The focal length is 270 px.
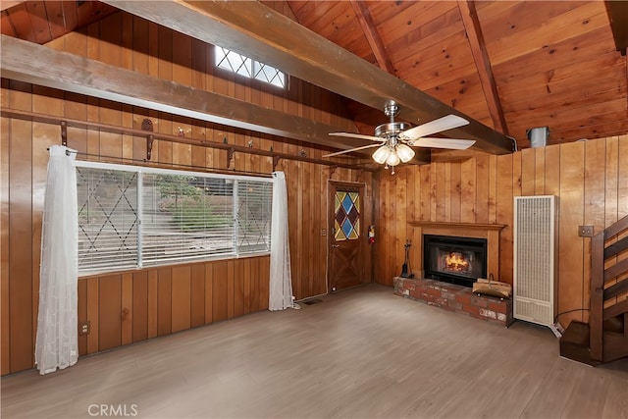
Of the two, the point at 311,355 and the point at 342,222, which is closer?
the point at 311,355

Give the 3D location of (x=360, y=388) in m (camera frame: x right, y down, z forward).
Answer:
(0.41, 1.57, 2.41)

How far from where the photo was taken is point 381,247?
5.85 metres

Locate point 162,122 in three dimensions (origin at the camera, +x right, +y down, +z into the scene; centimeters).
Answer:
(-185, -107, 335)

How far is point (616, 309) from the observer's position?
2.73 meters

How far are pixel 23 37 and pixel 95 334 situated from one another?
2925 millimetres

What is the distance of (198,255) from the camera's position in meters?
3.71

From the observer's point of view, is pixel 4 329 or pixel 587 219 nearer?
pixel 4 329

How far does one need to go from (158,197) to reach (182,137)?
79 cm

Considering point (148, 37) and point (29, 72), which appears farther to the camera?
point (148, 37)

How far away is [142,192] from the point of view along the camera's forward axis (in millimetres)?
3240

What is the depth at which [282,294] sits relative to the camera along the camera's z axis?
427 cm

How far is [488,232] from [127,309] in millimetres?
5081

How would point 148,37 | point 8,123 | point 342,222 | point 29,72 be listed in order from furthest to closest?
point 342,222 > point 148,37 > point 8,123 > point 29,72

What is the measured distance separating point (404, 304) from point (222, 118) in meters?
3.91

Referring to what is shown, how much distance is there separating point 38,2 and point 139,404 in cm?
332

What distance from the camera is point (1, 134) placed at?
8.30ft

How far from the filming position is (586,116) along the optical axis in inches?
135

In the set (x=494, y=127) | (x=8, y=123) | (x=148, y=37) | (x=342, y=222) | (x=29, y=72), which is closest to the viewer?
(x=29, y=72)

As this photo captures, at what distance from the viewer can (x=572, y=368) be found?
2.71 meters

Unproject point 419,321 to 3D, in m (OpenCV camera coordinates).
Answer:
(1.49, 1.58, 3.87)

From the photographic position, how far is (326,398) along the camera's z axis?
2.27 m

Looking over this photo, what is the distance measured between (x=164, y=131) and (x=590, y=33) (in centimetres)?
471
